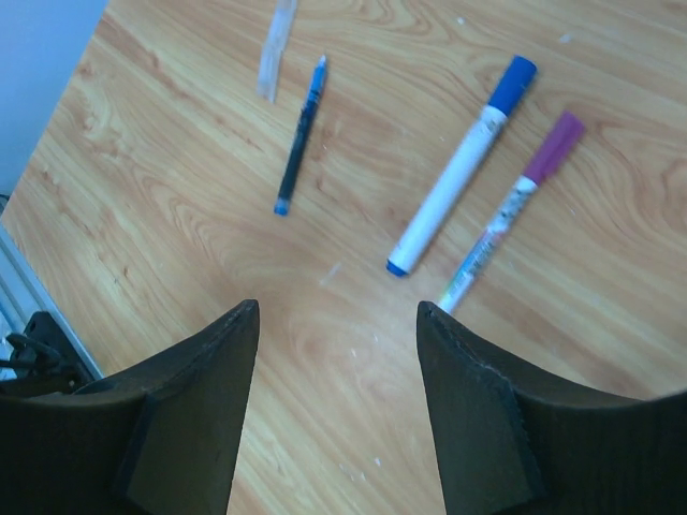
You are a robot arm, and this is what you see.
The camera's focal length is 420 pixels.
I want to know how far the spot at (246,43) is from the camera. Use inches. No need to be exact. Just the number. 14
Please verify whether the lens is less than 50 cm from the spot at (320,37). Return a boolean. True
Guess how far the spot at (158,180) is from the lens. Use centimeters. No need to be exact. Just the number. 37
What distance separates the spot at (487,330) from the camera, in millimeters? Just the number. 240
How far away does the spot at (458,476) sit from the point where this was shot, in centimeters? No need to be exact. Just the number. 10
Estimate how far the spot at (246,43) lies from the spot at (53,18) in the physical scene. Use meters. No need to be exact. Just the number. 0.27
